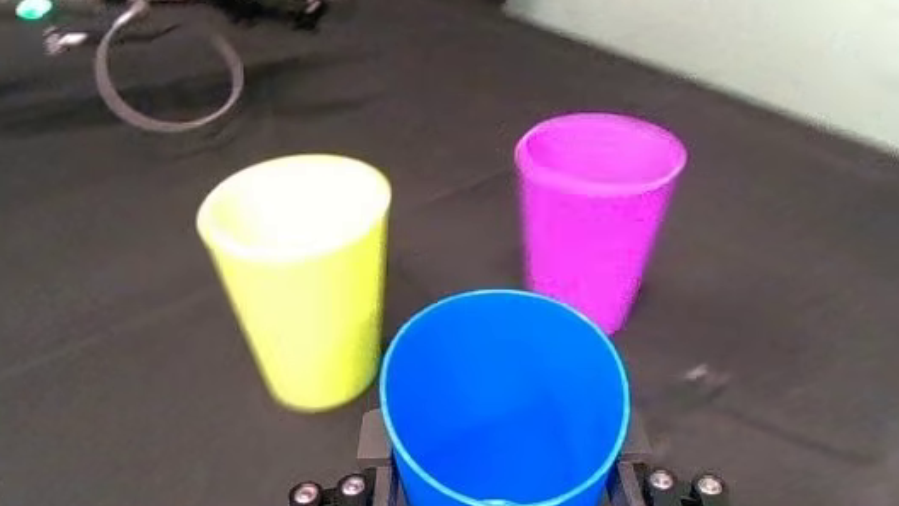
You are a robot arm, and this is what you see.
**Can I get the width of the yellow-green cup located at (x=300, y=276)?
A: 59 mm
B: 276 mm
C: 127 mm
D: 599 mm**
A

**Longest visible extent of the yellow-green cup located at (x=300, y=276)?
A: 203 mm
B: 95 mm
C: 44 mm
D: 21 mm**
B

**Taking depth into account, what's the distance between the blue cup located at (x=503, y=385) and the yellow-green cup located at (x=300, y=276)?
A: 72 mm
B: 37 mm
C: 266 mm
D: 138 mm**
A

